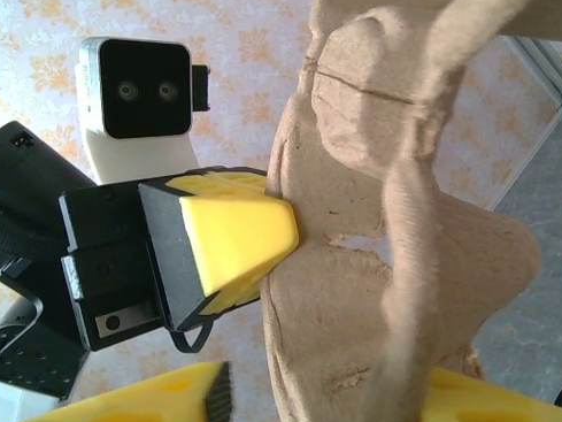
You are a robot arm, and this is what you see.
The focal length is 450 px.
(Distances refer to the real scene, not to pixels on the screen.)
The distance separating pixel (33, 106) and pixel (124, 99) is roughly 51.8 centimeters.
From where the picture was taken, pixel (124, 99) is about 19.6 centimeters away.
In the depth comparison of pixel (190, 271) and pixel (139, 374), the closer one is pixel (190, 271).
